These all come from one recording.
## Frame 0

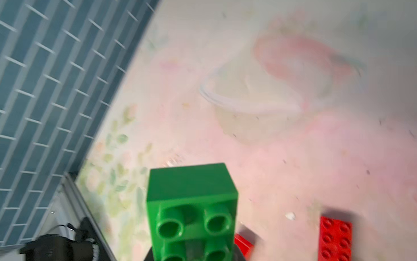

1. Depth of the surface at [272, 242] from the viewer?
11.3 inches
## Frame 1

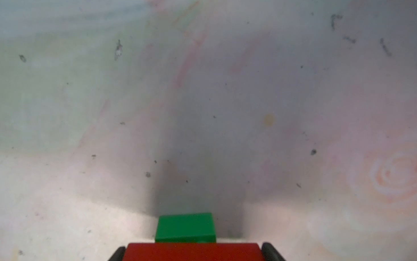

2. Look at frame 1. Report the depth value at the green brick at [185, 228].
4.0 inches
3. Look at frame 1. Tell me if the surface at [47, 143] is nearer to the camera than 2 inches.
no
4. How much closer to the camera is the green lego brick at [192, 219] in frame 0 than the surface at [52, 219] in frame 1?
1.4 inches
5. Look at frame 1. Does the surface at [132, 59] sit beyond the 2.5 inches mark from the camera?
yes
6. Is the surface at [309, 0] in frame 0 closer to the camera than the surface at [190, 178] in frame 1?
no
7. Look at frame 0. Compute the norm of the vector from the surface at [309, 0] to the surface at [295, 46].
3.5 inches
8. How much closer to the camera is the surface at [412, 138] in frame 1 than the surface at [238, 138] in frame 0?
9.5 inches
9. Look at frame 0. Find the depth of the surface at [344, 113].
11.7 inches
